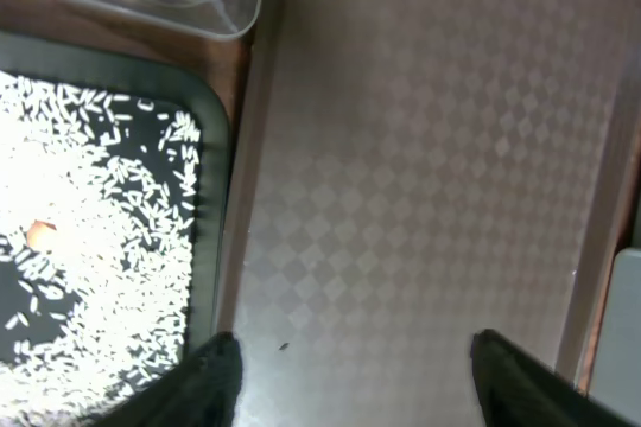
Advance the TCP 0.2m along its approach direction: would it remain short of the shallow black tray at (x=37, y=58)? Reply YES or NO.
NO.
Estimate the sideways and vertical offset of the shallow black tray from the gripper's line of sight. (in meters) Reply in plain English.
0.130m left and 0.061m up should do it.
